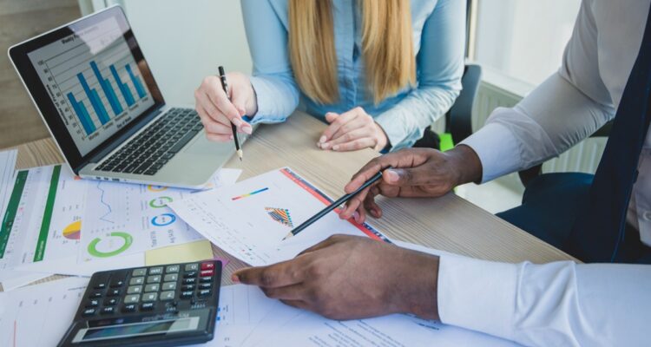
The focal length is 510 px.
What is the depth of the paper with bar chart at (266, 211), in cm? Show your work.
Edges: (170, 204), (387, 241)
True span ≈ 31.4 cm
Span in the image = √((387 - 170)² + (241 - 204)²) = 220 px
Depth = focal length · true span / span in the image = 510 · 31.4 / 220 = 72.8 cm
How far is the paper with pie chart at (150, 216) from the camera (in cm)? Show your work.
Edges: (86, 188), (240, 174)
True span ≈ 22.9 cm
Span in the image = √((240 - 86)² + (188 - 174)²) = 155 px
Depth = focal length · true span / span in the image = 510 · 22.9 / 155 = 75.3 cm
